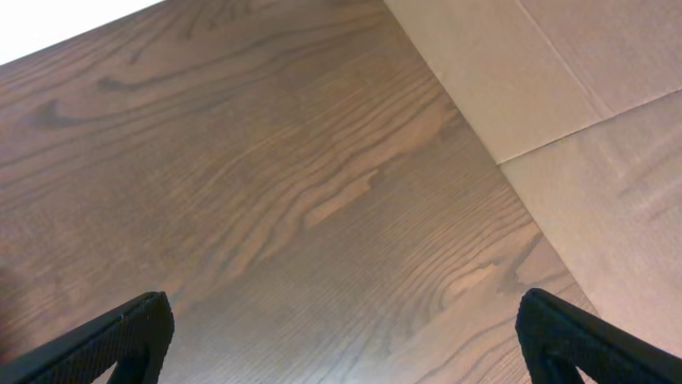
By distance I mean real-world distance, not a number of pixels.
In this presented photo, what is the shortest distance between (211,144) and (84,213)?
15.8cm

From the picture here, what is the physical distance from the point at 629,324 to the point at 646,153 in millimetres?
263

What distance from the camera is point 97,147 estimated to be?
1.307 ft

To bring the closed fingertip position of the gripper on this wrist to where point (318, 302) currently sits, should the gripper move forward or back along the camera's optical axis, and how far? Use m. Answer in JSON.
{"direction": "forward", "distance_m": 0.317}

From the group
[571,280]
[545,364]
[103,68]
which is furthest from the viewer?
[571,280]

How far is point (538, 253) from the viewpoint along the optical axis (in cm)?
47.7

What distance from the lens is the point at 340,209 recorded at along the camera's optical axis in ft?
1.436

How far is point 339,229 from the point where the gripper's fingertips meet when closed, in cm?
33.8

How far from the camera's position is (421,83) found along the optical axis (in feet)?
1.619

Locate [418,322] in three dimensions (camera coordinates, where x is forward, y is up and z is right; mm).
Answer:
(428, -164, 100)

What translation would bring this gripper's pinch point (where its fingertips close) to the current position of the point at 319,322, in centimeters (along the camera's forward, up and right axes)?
(31.3, -12.1, -2.2)

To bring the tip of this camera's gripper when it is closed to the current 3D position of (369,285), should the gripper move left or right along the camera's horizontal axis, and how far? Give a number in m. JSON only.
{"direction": "right", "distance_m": 0.039}

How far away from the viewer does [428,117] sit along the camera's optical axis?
0.485m

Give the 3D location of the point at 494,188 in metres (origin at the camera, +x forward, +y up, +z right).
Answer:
(0.483, 0.003, 0.220)

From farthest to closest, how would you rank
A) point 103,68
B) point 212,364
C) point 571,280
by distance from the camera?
point 571,280 > point 103,68 > point 212,364

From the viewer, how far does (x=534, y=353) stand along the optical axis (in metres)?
0.089

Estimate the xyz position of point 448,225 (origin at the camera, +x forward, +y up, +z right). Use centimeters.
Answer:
(46.0, -4.7, 14.7)

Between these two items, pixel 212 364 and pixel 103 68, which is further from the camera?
pixel 103 68

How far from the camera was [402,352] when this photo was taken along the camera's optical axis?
0.418 m

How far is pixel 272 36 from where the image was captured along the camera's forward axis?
465 mm

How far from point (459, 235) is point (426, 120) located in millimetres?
164

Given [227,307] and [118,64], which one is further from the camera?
[118,64]

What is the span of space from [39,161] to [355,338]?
1.357ft

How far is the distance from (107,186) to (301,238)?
230 millimetres

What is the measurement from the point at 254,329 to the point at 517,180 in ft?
1.318

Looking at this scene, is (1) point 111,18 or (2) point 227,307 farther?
(1) point 111,18

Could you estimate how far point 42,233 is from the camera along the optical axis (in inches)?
14.66
